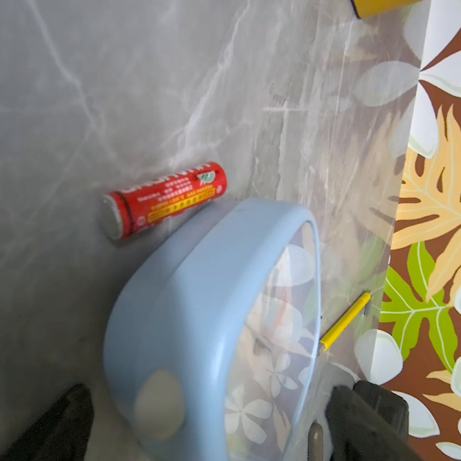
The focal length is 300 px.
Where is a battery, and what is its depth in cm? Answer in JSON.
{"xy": [135, 208], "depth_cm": 8.7}
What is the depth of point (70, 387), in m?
0.094
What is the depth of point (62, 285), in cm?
8.7
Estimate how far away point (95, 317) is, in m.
0.097
